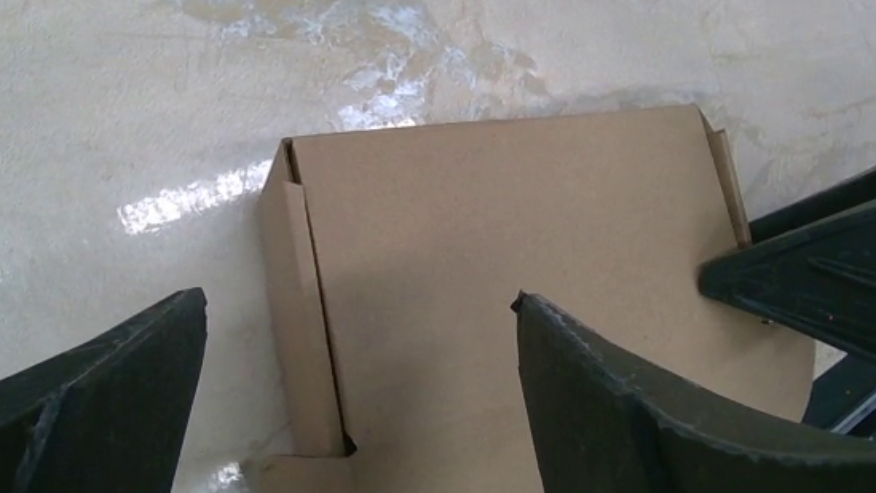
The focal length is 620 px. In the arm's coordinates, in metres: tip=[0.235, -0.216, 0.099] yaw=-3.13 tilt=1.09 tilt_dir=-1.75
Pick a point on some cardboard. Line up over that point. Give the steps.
Cardboard: at (406, 236)
Spot straight below the gripper: (326, 310)
Gap right in the picture ≈ 0.024 m
Gap up in the picture ≈ 0.023 m
Picture right, in the arm's axes = (cos(yaw), sin(yaw)) = (cos(-3.13), sin(-3.13)) = (-1.000, -0.012)
Picture up, in the arm's axes = (-sin(yaw), cos(yaw)) = (0.012, -1.000)
Move = gap right × picture right + gap up × picture up = 0.024 × (-1.000, -0.012) + 0.023 × (0.012, -1.000) = (-0.024, -0.023) m
New position = tip + move = (0.235, -0.216) + (-0.024, -0.023) = (0.211, -0.239) m
Length of the move = √((-0.024)² + (-0.023)²) = 0.033 m
Lined up to begin with (within 0.02 m)? 0.033 ≥ 0.02, so no
